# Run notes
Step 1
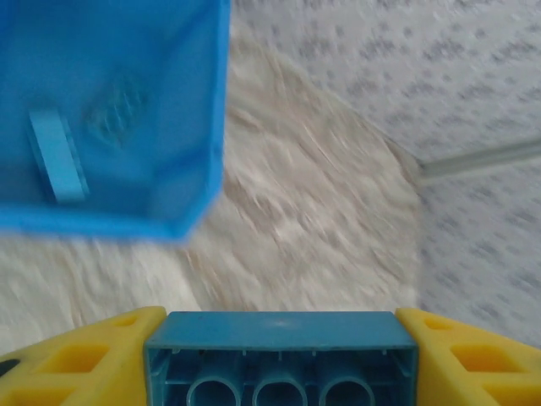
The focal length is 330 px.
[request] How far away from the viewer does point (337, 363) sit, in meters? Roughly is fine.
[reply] Estimated at 0.08 meters.
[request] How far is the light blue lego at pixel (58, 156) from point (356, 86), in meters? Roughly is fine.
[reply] My estimate is 0.44 meters.
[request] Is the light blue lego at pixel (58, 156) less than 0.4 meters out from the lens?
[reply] yes
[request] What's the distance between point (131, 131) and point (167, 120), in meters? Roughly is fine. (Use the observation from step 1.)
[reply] approx 0.04 meters
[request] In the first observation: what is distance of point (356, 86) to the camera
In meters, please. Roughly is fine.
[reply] Approximately 0.54 meters.
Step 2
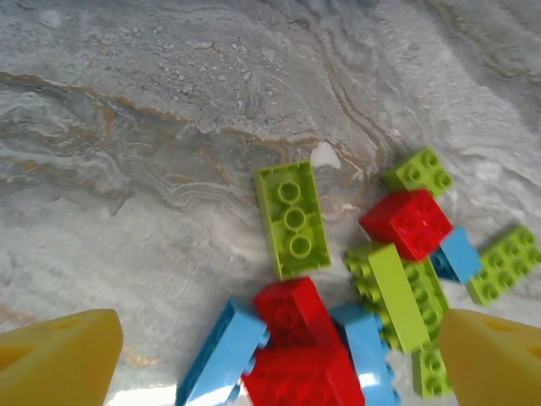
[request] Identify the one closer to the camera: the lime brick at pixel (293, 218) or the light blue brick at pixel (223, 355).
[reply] The closer one is the light blue brick.
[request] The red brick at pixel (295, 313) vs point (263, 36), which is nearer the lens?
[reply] That would be the red brick at pixel (295, 313).
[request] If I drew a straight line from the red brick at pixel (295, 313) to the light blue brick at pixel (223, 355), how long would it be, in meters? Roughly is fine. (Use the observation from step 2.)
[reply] That's roughly 0.04 meters.
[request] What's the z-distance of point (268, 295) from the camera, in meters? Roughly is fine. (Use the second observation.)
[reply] Roughly 0.19 meters from the viewpoint.
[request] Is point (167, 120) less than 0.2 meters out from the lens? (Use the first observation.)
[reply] no
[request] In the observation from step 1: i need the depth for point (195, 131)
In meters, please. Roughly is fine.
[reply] Around 0.27 meters.
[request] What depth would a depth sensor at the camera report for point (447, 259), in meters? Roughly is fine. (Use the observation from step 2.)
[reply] 0.20 meters from the camera.
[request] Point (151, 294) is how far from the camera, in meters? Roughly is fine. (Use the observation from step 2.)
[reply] The depth is 0.19 meters.
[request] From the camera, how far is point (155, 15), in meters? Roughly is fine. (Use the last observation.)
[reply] It's 0.20 meters away.
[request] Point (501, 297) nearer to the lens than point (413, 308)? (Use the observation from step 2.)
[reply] no
